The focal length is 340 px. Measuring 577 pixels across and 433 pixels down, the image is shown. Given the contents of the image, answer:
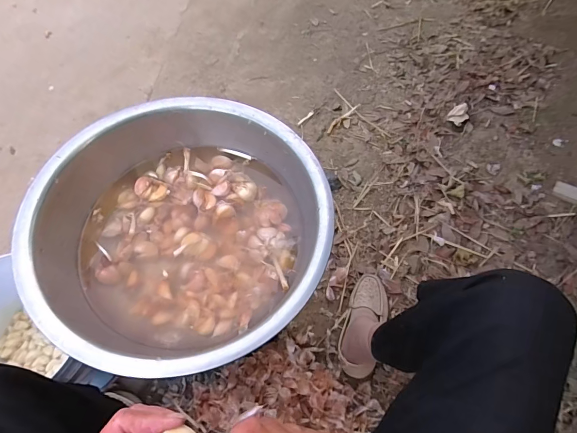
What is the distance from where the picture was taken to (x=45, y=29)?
1.360 m

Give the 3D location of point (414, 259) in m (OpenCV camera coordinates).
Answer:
(0.319, 0.109, 0.867)

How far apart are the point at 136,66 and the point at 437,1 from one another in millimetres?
1194

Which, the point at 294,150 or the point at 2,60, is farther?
the point at 2,60

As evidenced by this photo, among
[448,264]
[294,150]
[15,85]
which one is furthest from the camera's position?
[15,85]

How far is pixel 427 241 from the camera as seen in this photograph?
2.939ft

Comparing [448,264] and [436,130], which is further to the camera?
[436,130]

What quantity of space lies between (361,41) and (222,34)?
0.539 metres

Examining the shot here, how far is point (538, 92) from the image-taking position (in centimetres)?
99.6

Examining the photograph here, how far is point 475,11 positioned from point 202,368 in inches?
60.36

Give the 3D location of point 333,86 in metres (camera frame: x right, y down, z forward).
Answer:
(0.158, -0.458, 1.224)

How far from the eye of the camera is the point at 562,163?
0.869 metres

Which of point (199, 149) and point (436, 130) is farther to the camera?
point (436, 130)

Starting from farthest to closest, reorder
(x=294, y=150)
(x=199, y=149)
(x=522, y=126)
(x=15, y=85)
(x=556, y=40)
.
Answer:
(x=15, y=85) > (x=556, y=40) > (x=522, y=126) > (x=199, y=149) > (x=294, y=150)

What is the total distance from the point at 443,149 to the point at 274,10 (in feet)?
3.031

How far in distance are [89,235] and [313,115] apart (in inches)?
32.81

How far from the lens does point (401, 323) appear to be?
556mm

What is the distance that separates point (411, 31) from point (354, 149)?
1.930ft

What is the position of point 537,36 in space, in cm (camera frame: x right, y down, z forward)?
(80.0, -57.5, 111.3)

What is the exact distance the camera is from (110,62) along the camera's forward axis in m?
1.271

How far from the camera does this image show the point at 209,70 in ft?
4.161

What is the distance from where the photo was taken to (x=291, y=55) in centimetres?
130.8

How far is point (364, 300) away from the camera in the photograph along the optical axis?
2.579 feet
